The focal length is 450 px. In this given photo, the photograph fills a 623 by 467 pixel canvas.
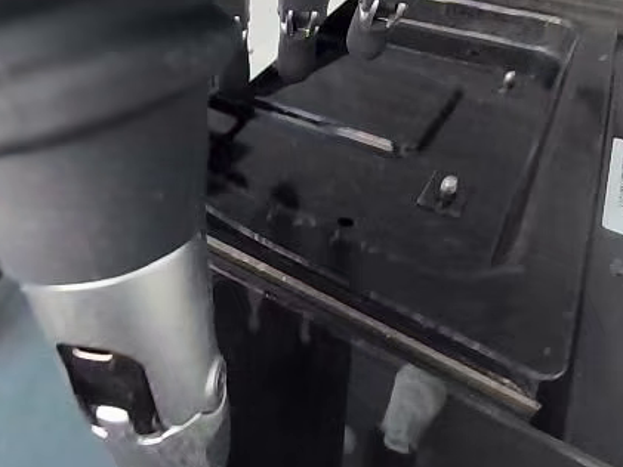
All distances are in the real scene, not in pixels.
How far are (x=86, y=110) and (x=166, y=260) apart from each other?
0.73 inches

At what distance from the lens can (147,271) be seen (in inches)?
1.95

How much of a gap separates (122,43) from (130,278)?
0.081 ft

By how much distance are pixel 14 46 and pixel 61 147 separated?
10 millimetres

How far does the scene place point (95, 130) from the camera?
44 millimetres

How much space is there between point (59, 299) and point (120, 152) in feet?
0.056

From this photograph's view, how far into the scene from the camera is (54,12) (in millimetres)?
37

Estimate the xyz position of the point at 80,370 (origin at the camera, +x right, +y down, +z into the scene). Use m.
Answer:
(-0.026, 0.015, 0.047)

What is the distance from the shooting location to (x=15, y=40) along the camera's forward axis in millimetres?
37

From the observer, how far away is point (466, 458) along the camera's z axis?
7.9cm

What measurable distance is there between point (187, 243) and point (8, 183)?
0.020 meters

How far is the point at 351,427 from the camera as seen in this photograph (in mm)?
80

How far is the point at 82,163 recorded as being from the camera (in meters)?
0.045

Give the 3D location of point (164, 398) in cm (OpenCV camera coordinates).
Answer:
(-1.7, 1.9, 5.0)

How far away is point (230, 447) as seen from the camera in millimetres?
66

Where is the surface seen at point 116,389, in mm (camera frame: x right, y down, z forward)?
(-22, 18, 48)

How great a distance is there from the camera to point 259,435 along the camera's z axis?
77 mm
